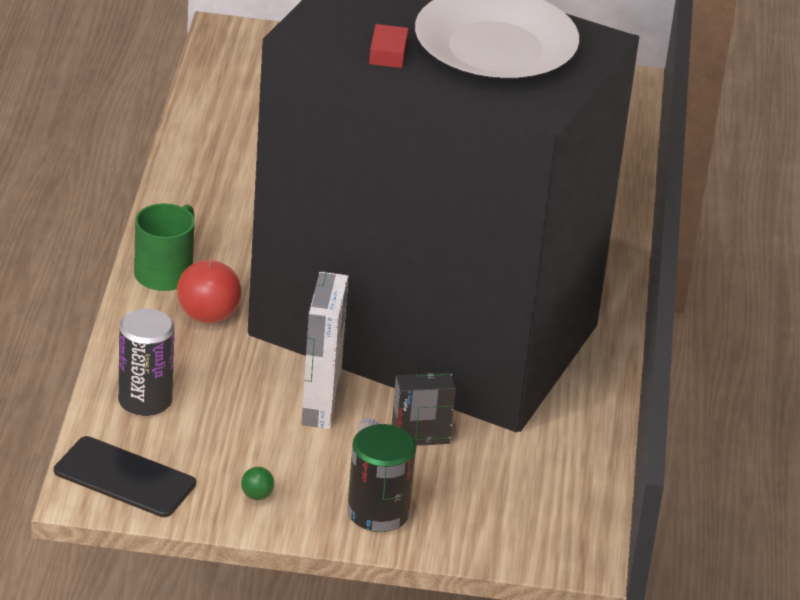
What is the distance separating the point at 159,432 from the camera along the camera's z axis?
349.2 cm

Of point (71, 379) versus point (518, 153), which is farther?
point (71, 379)

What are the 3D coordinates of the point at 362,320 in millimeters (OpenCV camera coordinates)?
(-46, 25, 3553)

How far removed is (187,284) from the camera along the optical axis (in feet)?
11.90

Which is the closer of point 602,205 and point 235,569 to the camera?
point 602,205

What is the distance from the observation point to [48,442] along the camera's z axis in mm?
4715

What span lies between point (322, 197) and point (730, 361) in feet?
5.55

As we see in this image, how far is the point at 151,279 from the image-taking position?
370.4cm

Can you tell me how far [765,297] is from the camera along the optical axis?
16.950 feet

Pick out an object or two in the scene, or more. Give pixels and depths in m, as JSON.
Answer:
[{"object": "can", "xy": [146, 362], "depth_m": 3.456}, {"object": "plate", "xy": [497, 36], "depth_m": 3.421}]

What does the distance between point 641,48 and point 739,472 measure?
2.944 ft

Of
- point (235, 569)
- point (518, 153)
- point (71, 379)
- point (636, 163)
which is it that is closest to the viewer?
point (518, 153)

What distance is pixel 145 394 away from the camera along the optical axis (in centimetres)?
348.6

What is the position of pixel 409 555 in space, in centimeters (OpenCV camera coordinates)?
(1.1, 29.6, 335.2)

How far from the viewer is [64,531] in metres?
3.36

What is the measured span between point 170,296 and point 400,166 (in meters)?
0.45

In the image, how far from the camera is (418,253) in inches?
136.00

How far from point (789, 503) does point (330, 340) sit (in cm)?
150.7
